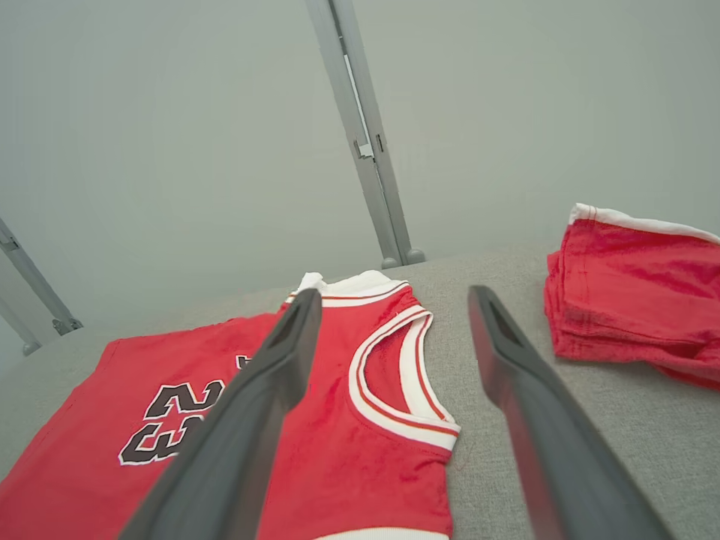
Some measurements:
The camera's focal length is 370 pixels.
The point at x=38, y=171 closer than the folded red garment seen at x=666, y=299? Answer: no
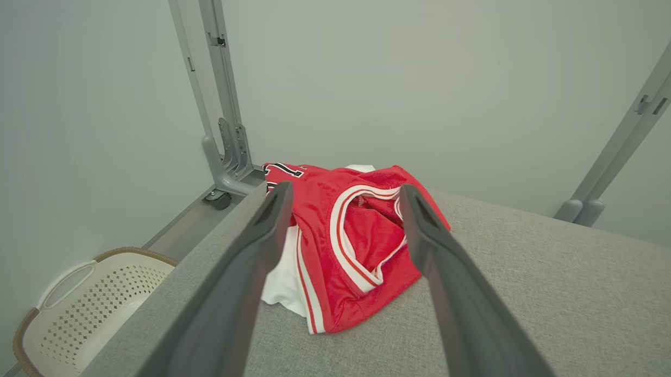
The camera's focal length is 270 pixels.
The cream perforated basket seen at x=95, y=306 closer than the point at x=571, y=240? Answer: no
